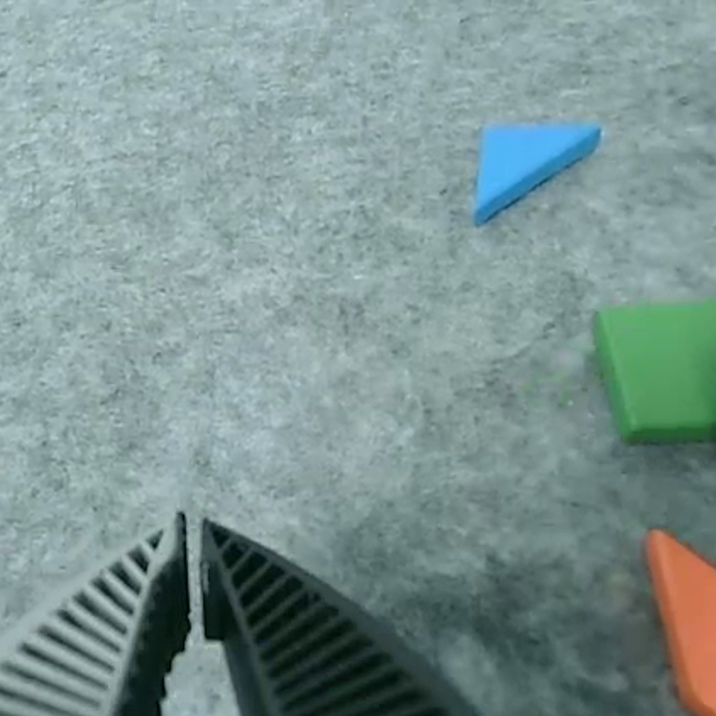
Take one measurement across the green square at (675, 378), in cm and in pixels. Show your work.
Physical size ≈ 3.5 cm
Edges: (670, 304), (680, 441)
Apparent size = √((680 − 670)² + (441 − 304)²) = 137 px
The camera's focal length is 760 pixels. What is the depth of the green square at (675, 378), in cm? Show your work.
Depth = focal length × physical size / apparent size = 760 × 3.5 / 137 = 19.4 cm
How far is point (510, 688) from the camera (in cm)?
16.3
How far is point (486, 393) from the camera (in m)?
0.201
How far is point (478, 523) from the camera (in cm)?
18.3
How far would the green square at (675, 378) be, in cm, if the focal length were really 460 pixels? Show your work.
Depth = focal length × physical size / apparent size = 460 × 3.5 / 137 = 11.8 cm
